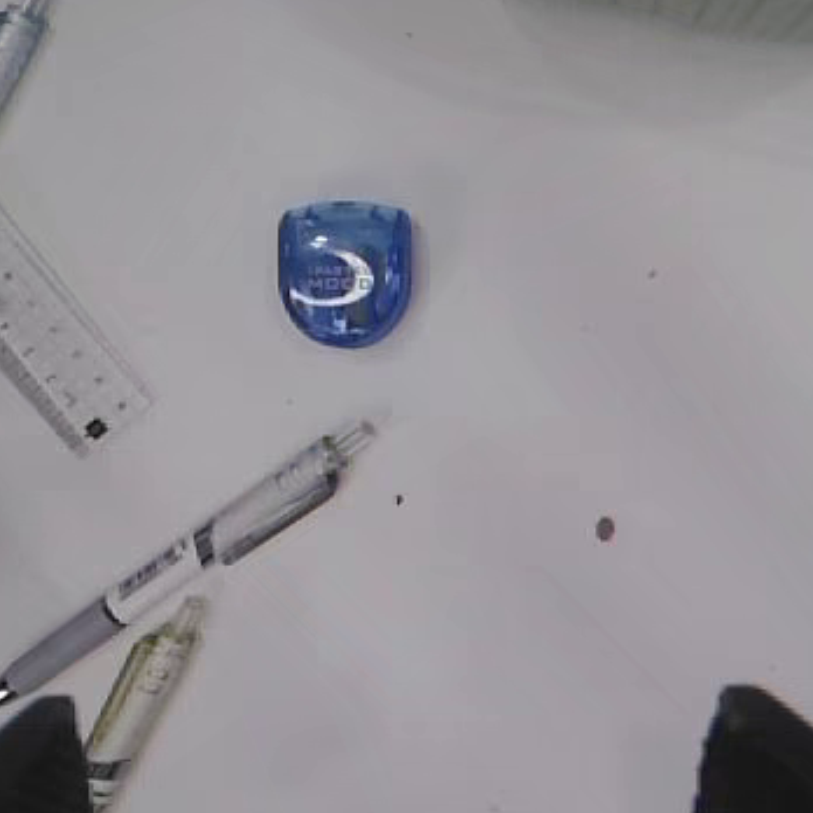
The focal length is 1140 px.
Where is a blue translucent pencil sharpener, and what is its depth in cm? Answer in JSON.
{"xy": [342, 248], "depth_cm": 31.5}
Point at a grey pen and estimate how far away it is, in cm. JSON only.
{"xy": [307, 480], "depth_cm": 33.2}
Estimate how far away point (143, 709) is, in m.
0.345
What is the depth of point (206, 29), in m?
0.333
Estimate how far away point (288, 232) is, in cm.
31.8
